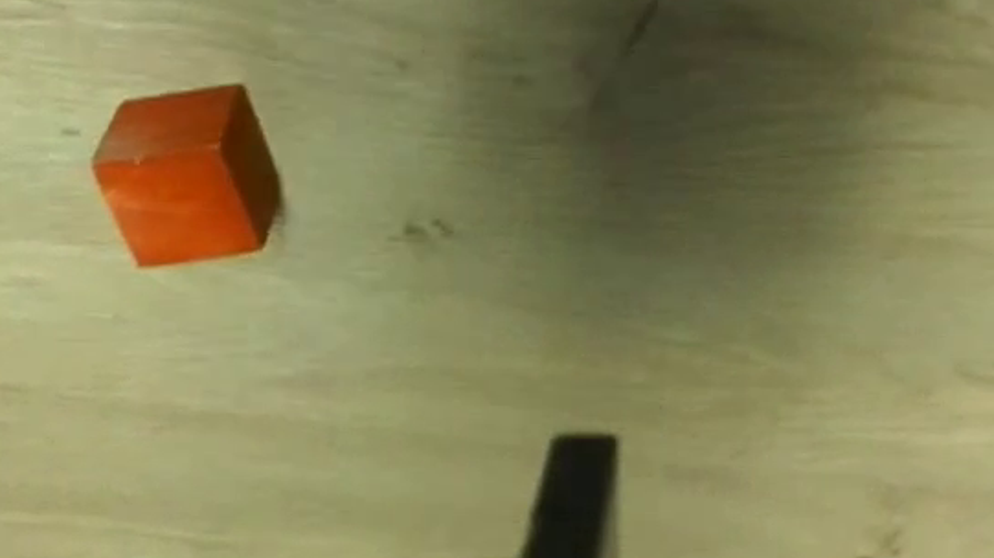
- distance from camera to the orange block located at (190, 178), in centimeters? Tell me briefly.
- The camera sees the orange block located at (190, 178) at a depth of 39.2 cm.
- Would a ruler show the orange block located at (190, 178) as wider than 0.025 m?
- yes
